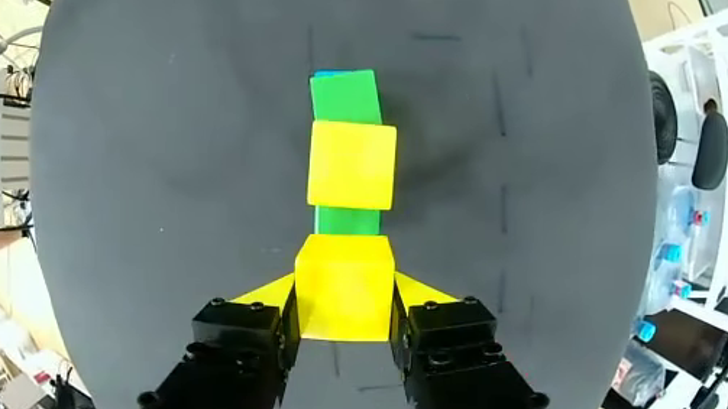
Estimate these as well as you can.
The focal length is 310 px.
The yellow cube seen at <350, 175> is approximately 30 millimetres in width.
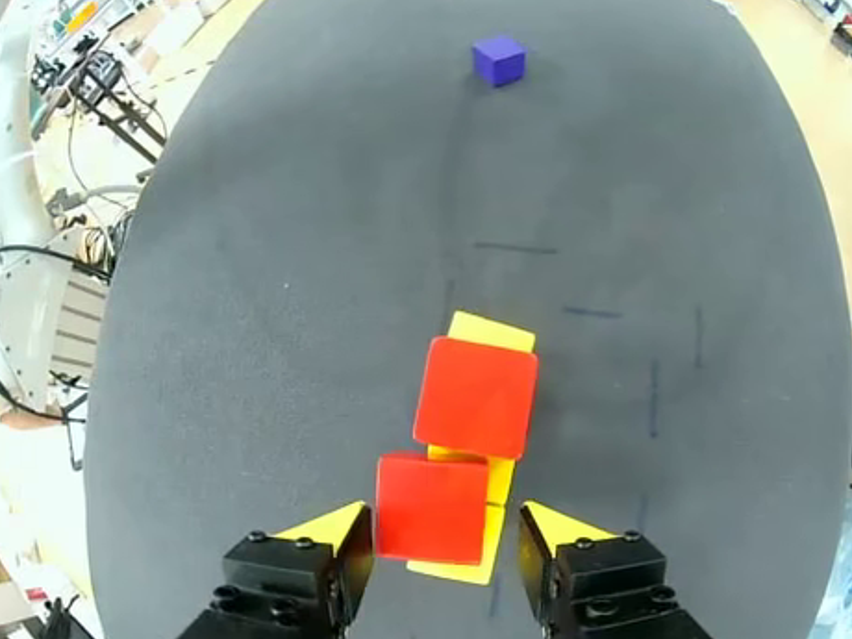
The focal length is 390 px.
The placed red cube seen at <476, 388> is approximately 29 millimetres in width.
